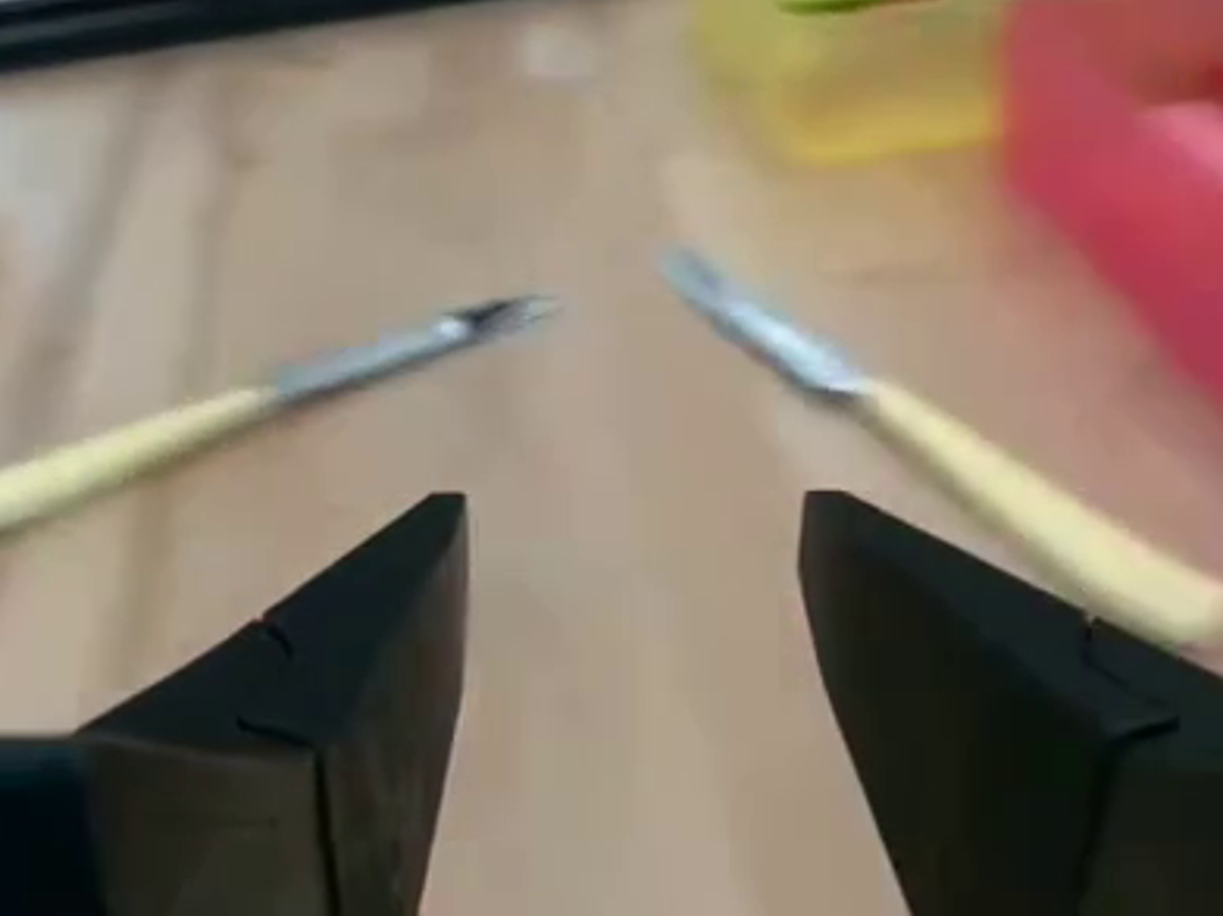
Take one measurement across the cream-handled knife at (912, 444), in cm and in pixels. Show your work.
Physical size ≈ 17.2 cm
Opposite edges: (708, 318), (1218, 634)
Size in pixels = sqrt((1218 - 708)^2 + (634 - 318)^2) = 600 px
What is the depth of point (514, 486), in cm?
30.2
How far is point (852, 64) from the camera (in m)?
0.390
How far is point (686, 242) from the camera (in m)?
0.388
